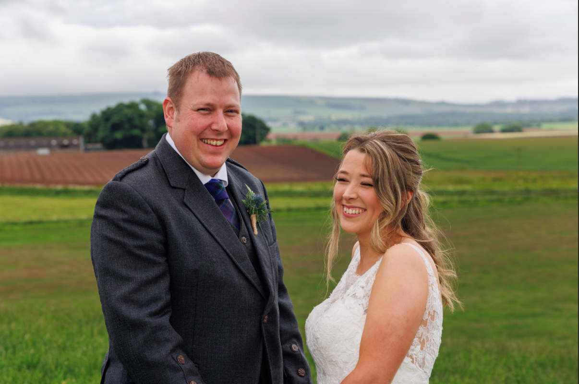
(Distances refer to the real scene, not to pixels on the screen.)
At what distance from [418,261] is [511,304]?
1484 centimetres

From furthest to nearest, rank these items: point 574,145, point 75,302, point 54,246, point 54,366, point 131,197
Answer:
point 574,145 → point 54,246 → point 75,302 → point 54,366 → point 131,197

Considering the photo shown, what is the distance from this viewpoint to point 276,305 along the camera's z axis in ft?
9.02

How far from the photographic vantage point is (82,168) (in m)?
51.8

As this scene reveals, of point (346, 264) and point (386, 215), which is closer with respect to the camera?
point (386, 215)

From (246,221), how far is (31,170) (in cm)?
5322

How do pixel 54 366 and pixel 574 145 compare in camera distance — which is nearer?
pixel 54 366

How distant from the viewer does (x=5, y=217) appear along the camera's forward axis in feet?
92.0

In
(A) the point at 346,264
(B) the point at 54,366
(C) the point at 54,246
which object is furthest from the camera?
(C) the point at 54,246

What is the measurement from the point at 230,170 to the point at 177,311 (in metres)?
1.07

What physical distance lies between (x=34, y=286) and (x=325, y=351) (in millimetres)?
14346

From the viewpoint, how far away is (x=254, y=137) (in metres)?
78.8

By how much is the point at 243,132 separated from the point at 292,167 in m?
23.1

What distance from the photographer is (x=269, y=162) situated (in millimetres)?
61031

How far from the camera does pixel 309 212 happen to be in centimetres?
3005

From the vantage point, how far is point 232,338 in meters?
2.56

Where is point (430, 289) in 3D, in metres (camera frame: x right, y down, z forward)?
(0.76, 0.53, 2.54)

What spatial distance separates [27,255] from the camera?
1914 cm

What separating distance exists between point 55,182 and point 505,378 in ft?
143

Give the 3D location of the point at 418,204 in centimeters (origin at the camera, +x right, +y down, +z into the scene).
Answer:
(81, 8, 297)

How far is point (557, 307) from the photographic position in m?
15.6

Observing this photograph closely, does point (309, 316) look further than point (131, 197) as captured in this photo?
Yes

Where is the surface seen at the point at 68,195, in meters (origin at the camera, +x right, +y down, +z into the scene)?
(-17.03, 0.24, 36.34)
